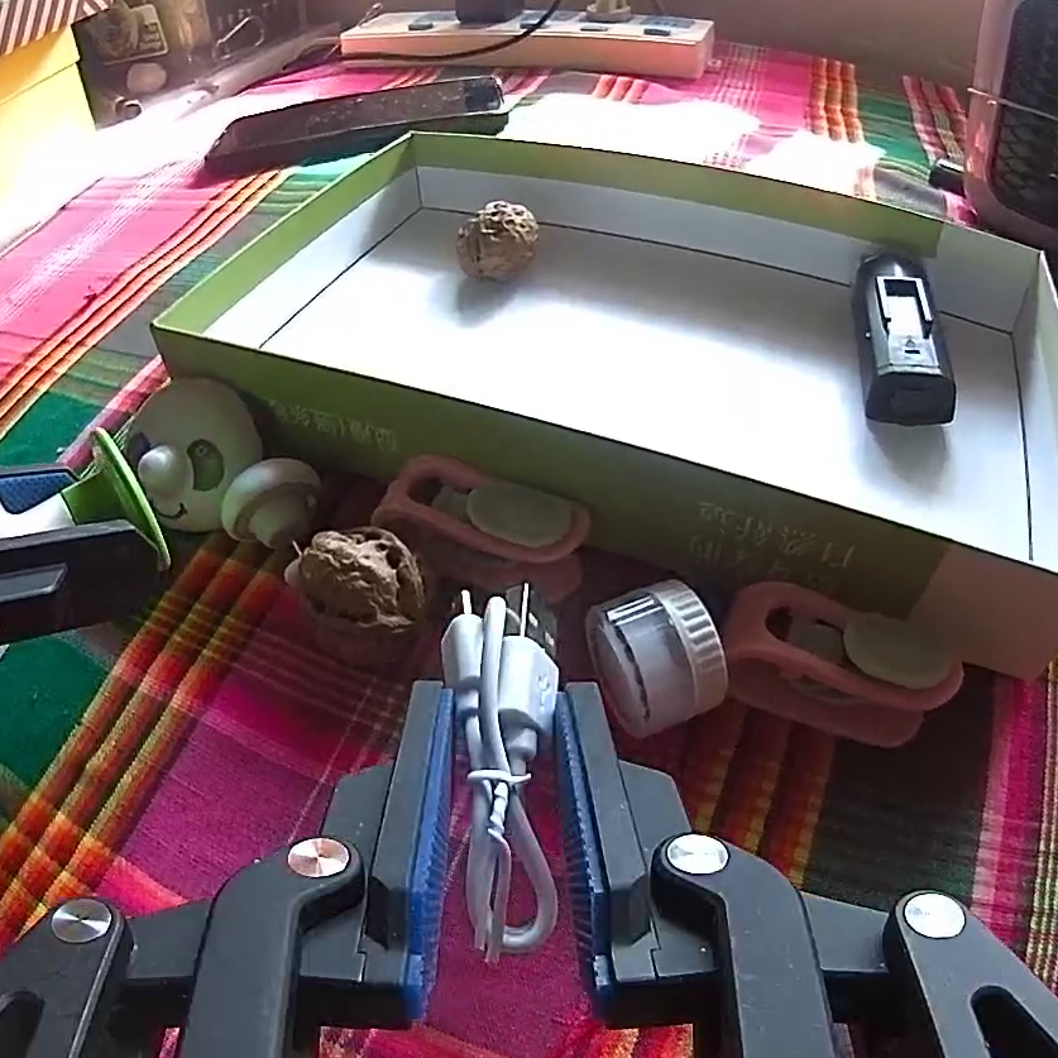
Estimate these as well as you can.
Reply with right or left: which side of the walnut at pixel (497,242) is the box at pixel (665,372) on in the image? right
I need to know whether the walnut is narrow enough for fingers that open to 10 mm. Is it? Answer yes or no. No
